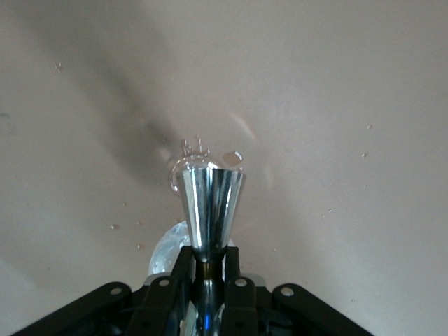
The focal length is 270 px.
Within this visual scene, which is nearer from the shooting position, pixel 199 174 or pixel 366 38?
pixel 199 174

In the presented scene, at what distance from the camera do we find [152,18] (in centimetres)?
25.2

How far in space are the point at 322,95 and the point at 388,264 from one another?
35.0 cm

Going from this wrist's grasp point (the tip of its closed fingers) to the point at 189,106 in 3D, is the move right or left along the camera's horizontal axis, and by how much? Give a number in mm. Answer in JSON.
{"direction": "left", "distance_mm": 30}

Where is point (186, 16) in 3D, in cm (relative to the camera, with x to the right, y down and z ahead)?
(-3.7, -14.6, 25.4)

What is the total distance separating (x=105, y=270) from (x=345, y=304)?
0.449m

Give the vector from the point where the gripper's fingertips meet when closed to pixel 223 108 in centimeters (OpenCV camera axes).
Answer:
(0.7, -13.2, 13.9)

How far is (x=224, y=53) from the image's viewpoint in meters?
0.274

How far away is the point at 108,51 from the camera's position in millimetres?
263

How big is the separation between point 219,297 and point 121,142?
0.758 ft

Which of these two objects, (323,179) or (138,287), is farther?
(138,287)

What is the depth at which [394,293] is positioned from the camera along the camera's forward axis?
0.525 metres

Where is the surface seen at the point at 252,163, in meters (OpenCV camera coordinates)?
(0.033, -0.010, 0.344)

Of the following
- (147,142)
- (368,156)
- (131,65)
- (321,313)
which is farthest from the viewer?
(368,156)

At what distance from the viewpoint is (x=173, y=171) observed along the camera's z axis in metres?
0.340

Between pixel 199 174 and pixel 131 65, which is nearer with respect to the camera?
pixel 199 174

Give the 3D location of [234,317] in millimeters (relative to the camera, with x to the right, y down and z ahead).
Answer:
(3, 48, 88)

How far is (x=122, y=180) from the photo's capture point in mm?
341

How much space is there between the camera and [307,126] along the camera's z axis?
323mm

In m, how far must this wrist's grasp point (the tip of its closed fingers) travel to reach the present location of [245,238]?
0.254

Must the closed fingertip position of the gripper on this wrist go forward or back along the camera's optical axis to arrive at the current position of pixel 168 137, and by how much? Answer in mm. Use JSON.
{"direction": "forward", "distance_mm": 152}

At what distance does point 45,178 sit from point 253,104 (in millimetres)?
267

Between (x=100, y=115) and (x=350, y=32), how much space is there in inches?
10.86

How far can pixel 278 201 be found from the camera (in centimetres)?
37.9

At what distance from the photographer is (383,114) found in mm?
323

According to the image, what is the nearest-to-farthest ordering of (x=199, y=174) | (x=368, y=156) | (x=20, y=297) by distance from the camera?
(x=199, y=174)
(x=368, y=156)
(x=20, y=297)

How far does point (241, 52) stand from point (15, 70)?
0.223m
